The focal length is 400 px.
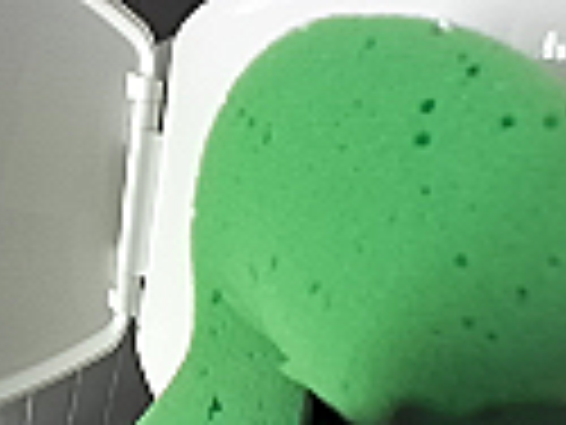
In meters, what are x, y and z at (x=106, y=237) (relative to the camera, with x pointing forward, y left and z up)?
(0.348, 0.155, -0.022)

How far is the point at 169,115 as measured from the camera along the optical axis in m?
0.319

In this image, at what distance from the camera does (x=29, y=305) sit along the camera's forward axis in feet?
1.071

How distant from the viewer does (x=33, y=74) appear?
0.286 meters

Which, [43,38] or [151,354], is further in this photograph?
[151,354]

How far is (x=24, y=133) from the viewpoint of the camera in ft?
0.958

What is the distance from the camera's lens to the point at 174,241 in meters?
0.325

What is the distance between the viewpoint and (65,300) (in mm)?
343

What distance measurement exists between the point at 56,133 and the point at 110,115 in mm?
43

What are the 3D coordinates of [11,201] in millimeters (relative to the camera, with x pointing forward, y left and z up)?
(298, 206, 9)

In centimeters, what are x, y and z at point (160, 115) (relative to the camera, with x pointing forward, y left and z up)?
(32.5, 10.0, 8.0)

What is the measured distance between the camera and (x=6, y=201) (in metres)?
0.297

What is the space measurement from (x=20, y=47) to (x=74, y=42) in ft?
0.117

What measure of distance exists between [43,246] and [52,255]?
0.011m

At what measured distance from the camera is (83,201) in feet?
1.079

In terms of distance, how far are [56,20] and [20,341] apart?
258mm

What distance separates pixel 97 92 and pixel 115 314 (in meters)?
0.201

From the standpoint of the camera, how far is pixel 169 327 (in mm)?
338

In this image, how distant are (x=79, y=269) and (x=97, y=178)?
8.1cm
